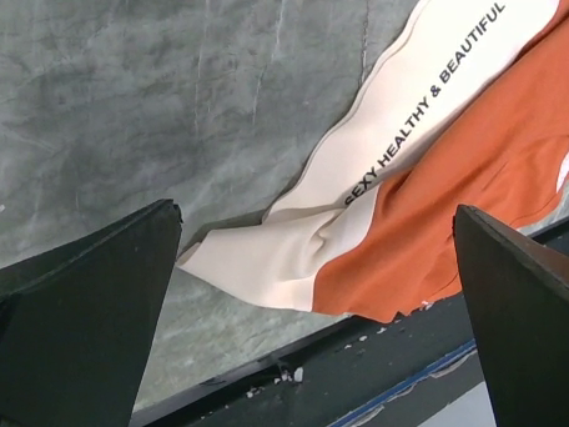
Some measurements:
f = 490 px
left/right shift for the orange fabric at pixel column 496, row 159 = right: 3.7 in
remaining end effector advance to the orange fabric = 3.6 in
